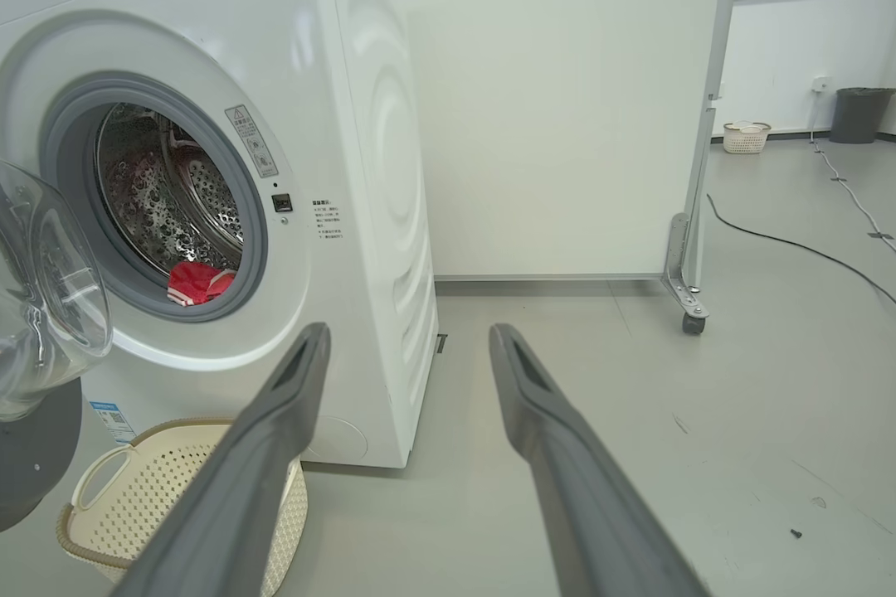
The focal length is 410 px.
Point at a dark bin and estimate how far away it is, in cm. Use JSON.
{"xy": [848, 127], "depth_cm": 191.1}
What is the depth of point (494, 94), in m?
0.866
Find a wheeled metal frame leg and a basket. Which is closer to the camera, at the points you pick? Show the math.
Wheeled metal frame leg: pixel (693, 320), depth ≈ 88.6 cm
Basket: pixel (745, 133), depth ≈ 209.1 cm
Comparison: 88.6 < 209.1
Answer: wheeled metal frame leg
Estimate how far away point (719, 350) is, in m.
0.852
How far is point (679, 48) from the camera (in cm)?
75.4
